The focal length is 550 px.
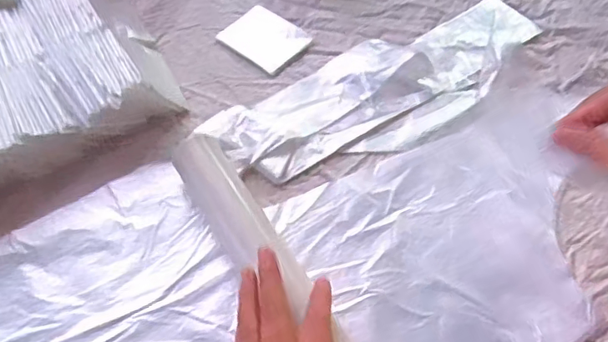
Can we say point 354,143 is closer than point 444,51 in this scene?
Yes

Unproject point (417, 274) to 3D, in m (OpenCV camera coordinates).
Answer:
(0.084, 0.077, 0.409)

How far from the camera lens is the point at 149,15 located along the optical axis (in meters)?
0.573

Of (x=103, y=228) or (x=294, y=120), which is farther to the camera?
(x=294, y=120)

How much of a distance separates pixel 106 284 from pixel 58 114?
15.0 cm

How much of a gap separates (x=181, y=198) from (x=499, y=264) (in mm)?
256

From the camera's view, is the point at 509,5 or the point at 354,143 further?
the point at 509,5

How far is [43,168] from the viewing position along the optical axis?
45.2 centimetres

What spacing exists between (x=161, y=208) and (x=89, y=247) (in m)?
0.062

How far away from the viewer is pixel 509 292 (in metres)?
0.399

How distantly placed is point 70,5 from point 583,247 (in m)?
0.498

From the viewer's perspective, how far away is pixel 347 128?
0.484m

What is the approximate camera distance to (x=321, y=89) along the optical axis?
0.504m

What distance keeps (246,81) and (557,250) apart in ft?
1.003

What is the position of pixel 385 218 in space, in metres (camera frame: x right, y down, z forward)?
(0.065, 0.038, 0.435)

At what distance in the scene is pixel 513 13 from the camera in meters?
0.567

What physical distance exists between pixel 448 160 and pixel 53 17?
1.276 feet

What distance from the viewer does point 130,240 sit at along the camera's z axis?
42.7 centimetres

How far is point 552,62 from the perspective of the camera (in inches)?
20.71

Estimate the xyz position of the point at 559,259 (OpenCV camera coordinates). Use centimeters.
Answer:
(19.0, 6.6, 41.1)

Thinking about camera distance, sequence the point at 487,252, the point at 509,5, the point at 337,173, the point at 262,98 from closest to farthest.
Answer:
the point at 487,252 → the point at 337,173 → the point at 262,98 → the point at 509,5

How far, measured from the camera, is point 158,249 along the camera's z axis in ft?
1.392

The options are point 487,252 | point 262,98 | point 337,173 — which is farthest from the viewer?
point 262,98
